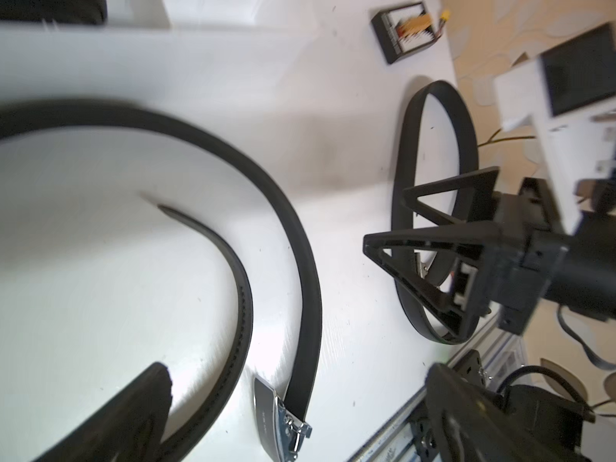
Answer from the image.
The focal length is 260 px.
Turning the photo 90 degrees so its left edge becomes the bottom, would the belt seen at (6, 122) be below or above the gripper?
below
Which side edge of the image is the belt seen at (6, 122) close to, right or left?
left
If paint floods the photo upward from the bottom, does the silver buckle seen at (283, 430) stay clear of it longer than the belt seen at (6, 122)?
no
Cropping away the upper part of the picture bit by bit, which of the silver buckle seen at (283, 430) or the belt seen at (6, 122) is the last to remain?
the silver buckle
